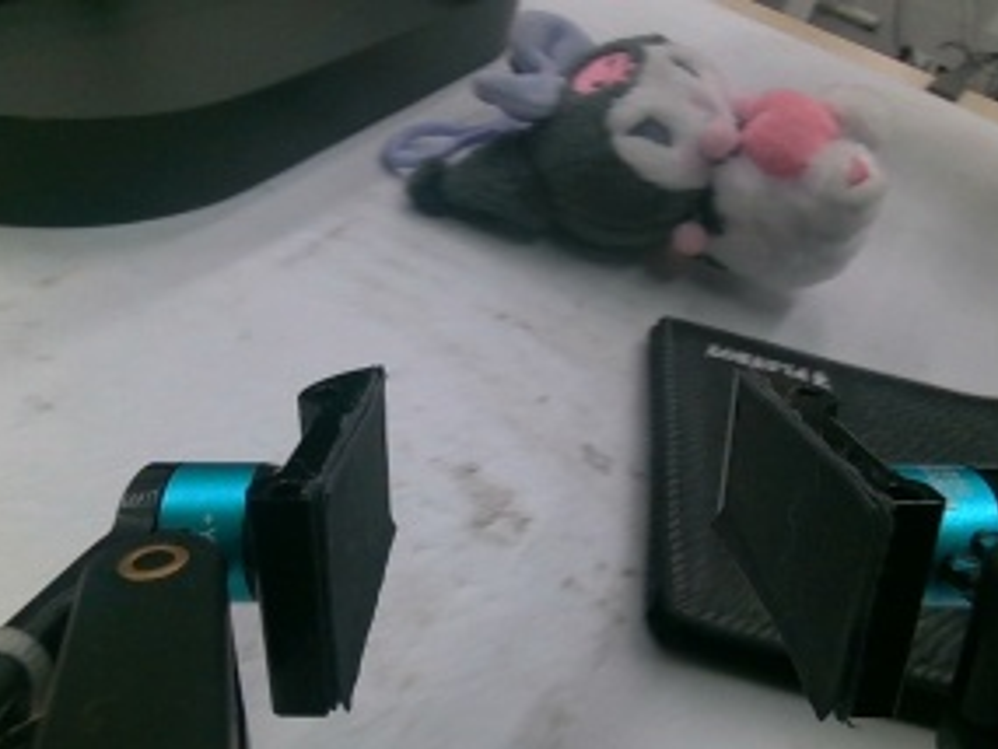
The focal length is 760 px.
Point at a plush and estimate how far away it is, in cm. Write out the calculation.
Position in the image: (628, 162)
Endpoints: (493, 117), (881, 195)
Size in pixels = sqrt((881 - 493)**2 + (195 - 117)**2) = 396 px
True size ~ 11.2 cm
Distance = focal length * true size / size in pixels = 760 * 11.2 / 396 = 21.5 cm
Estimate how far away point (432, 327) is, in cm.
19.8
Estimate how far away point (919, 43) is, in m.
2.748
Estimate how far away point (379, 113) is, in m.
0.264
